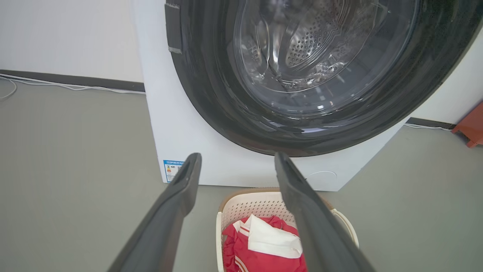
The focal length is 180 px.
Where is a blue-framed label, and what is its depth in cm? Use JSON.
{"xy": [173, 165], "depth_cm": 50.3}
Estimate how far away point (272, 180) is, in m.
0.564
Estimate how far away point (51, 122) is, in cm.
67.6
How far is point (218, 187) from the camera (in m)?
0.592
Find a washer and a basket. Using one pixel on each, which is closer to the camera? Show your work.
Washer: pixel (297, 78), depth ≈ 37.7 cm
Basket: pixel (259, 202), depth ≈ 48.8 cm
Comparison: 37.7 < 48.8
Answer: washer
